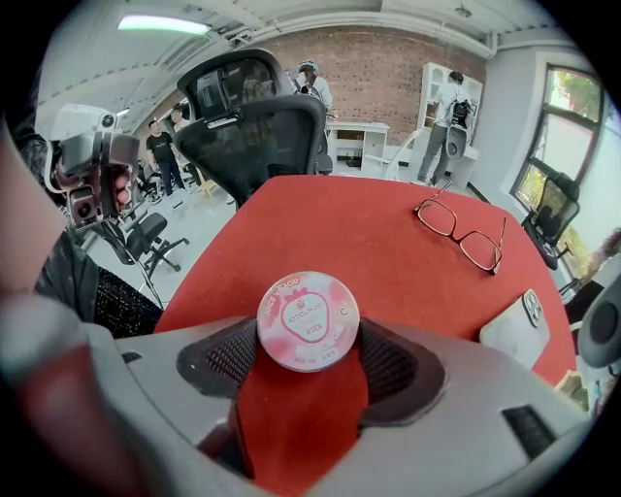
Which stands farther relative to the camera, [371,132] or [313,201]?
[371,132]

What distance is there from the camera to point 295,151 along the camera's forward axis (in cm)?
45.9

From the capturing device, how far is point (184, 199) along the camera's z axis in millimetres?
2306

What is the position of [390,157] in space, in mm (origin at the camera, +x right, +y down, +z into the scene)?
(1614, -1756, 2445)

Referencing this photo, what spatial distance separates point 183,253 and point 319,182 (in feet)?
5.692

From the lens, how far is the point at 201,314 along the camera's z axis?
11.5 cm

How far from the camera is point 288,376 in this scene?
84 mm

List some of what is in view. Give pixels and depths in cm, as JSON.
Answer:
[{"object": "pink tin", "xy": [308, 316], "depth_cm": 8.6}]

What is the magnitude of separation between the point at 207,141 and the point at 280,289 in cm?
56.2

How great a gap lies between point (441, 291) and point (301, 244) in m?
0.154

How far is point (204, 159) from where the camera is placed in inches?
16.97

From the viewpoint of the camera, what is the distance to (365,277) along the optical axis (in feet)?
0.428

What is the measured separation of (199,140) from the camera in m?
0.350

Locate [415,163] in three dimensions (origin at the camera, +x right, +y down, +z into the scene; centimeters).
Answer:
(200.4, -155.3, 219.3)

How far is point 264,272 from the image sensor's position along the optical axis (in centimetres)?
14.4

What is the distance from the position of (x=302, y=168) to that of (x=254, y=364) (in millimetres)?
589

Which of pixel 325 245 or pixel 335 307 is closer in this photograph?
pixel 335 307

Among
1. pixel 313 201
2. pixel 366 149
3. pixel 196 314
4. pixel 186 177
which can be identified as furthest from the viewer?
pixel 186 177
